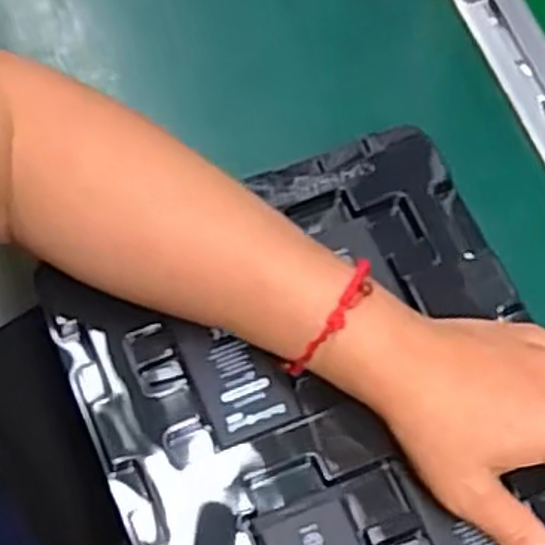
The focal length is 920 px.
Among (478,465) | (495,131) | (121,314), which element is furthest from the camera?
(495,131)

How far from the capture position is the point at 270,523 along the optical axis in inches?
16.64

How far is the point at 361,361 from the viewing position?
1.340 ft

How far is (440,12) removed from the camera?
1.988 feet

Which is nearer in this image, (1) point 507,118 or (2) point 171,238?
(2) point 171,238

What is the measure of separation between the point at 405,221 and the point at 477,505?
158 mm

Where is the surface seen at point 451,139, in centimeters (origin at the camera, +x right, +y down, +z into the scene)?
(10.8, -8.0, 57.4)

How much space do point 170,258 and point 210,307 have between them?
3.0 cm

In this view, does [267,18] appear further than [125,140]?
Yes

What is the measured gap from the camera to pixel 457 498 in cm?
40.5

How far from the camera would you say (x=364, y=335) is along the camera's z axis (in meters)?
0.409

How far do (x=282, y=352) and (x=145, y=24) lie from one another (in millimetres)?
272

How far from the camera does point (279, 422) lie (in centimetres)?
44.2

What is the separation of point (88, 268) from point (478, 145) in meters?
0.267

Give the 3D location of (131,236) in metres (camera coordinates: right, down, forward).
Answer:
(-0.062, -0.016, 0.408)

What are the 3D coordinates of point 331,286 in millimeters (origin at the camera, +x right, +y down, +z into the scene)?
(26, 7, 413)

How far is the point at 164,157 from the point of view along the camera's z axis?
417 mm

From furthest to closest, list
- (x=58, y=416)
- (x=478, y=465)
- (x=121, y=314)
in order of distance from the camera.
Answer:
(x=58, y=416), (x=121, y=314), (x=478, y=465)

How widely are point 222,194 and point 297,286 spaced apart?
54 mm

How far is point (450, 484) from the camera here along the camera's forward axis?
40.5cm

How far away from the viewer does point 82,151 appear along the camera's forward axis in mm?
412

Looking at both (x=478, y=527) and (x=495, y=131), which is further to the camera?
(x=495, y=131)

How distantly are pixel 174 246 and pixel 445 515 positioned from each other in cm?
17.7
